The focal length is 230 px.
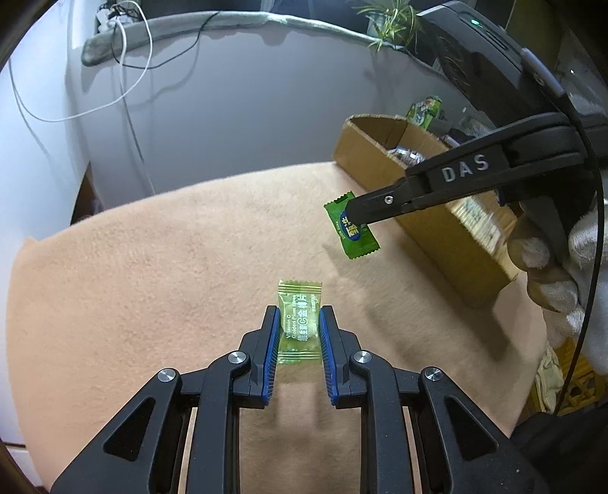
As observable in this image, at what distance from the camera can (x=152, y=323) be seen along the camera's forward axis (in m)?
0.136

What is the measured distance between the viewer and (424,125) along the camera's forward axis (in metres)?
0.730

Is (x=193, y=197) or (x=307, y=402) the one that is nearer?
(x=307, y=402)

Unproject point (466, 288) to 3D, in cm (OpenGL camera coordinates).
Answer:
(17.1, -3.7, -19.3)

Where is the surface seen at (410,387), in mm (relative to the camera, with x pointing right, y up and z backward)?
(39, -48, -65)

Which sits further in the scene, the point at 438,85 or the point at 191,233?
the point at 438,85

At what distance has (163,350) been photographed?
0.420ft

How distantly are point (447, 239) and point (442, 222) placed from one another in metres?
0.018

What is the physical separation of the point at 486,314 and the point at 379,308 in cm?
15.6

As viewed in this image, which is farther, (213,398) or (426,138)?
(426,138)

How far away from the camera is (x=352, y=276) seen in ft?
0.635

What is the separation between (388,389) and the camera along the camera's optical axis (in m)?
0.061

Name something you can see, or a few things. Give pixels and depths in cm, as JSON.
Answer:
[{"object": "dark green candy", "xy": [352, 230], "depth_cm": 16.9}, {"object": "pale green candy", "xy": [299, 318], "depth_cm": 12.1}, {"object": "tan fuzzy cloth", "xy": [152, 274], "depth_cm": 15.6}, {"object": "pale grey wall", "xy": [247, 106], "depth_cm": 52.5}]

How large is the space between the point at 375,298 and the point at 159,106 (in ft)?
1.959

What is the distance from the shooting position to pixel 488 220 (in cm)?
23.9

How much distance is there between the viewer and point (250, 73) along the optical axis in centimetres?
44.6

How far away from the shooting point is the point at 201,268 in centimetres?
16.8
